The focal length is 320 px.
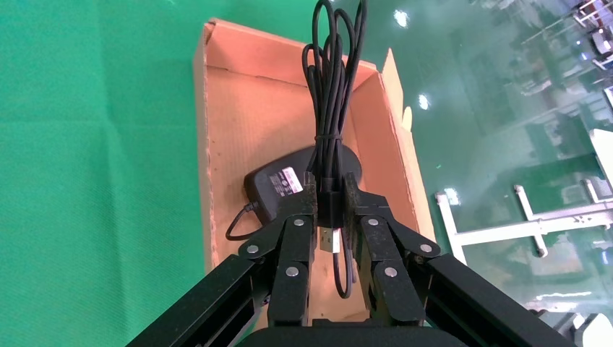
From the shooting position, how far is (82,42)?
226 mm

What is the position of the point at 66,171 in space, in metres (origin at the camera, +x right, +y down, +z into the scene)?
(-0.154, -0.003, 0.199)

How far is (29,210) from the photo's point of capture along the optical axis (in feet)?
0.602

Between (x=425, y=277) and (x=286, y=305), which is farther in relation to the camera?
(x=425, y=277)

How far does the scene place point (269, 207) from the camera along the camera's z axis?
0.780 ft

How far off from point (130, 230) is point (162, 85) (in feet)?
0.383

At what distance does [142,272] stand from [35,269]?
55mm

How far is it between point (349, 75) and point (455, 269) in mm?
100

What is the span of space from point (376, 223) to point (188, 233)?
16.2 cm

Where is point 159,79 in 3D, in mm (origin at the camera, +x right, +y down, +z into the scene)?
(-119, -78, 250)

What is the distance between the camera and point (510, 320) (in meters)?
0.074

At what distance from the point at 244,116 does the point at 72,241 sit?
157 mm

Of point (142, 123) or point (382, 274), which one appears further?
point (142, 123)

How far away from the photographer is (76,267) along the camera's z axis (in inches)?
7.37

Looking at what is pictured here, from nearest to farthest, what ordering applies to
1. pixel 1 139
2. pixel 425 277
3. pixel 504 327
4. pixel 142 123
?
1. pixel 504 327
2. pixel 425 277
3. pixel 1 139
4. pixel 142 123

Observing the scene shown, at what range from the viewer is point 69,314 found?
0.179 meters

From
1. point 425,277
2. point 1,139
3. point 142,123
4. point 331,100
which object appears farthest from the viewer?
point 142,123

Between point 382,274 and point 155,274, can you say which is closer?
point 382,274

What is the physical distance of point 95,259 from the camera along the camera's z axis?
194mm

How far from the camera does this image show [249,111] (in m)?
0.285

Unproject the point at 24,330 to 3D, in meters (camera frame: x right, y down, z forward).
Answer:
(-0.152, 0.082, 0.168)

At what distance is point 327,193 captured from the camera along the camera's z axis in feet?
0.502

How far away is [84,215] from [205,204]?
7.3 centimetres
